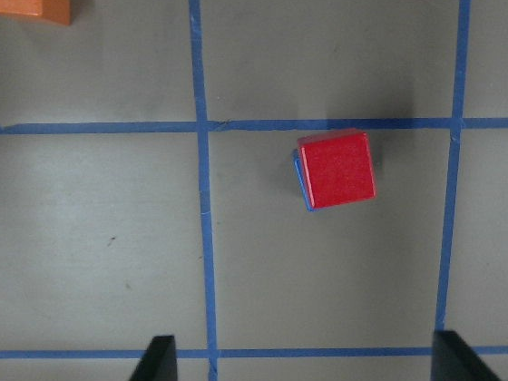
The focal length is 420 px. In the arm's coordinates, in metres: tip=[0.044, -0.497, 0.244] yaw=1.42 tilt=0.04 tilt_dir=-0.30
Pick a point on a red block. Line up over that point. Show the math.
Red block: pixel (336, 158)
Where the gripper would land: (284, 211)
Offset right in the picture ≈ 0.036 m
Offset up in the picture ≈ 0.058 m
Picture right, in the arm's axes = (cos(yaw), sin(yaw)) = (cos(1.42), sin(1.42)) = (0.150, 0.989)
Picture up, in the arm's axes = (-sin(yaw), cos(yaw)) = (-0.989, 0.150)
Move = offset right * picture right + offset up * picture up = 0.036 * (0.150, 0.989) + 0.058 * (-0.989, 0.150) = (-0.052, 0.044) m
Goal = tip + move = (0.044, -0.497) + (-0.052, 0.044) = (-0.008, -0.453) m
Distance to move = sqrt((-0.052)^2 + 0.044^2) = 0.068 m
Lined up to begin with (within 0.02 m)? 0.068 >= 0.02, so no
